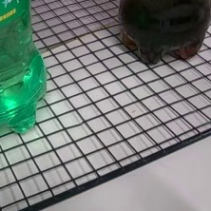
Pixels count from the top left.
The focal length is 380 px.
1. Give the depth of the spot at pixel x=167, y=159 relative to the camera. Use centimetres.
Estimated at 19.8 centimetres.
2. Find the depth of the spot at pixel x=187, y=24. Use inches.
Roughly 9.3 inches.
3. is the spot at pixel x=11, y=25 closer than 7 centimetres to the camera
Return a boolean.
False
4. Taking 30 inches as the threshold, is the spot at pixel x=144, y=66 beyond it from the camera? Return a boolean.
False
